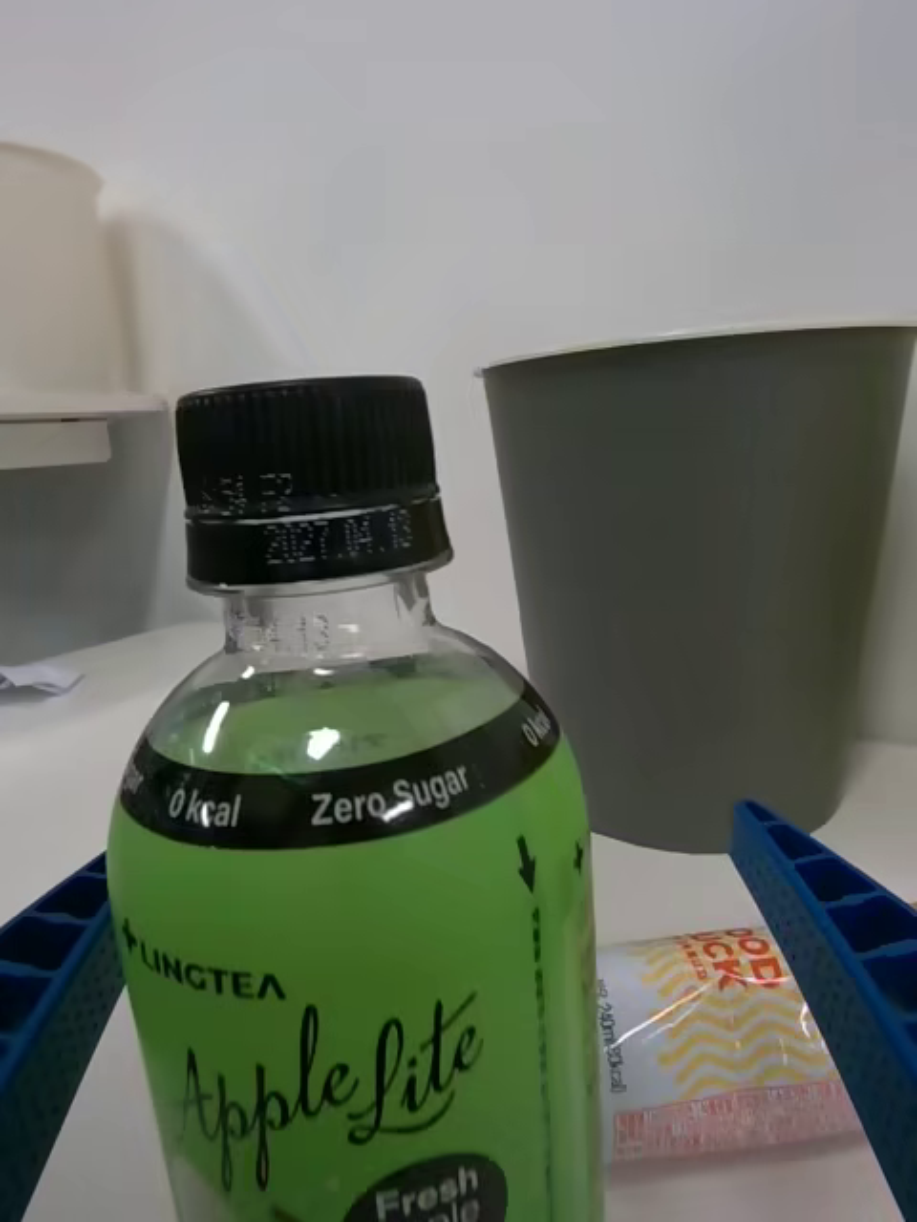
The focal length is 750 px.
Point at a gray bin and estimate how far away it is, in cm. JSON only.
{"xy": [696, 575], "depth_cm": 30.6}
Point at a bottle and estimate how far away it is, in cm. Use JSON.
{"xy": [352, 902], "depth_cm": 9.0}
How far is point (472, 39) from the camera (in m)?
0.495
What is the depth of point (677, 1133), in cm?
19.0
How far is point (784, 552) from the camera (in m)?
0.303
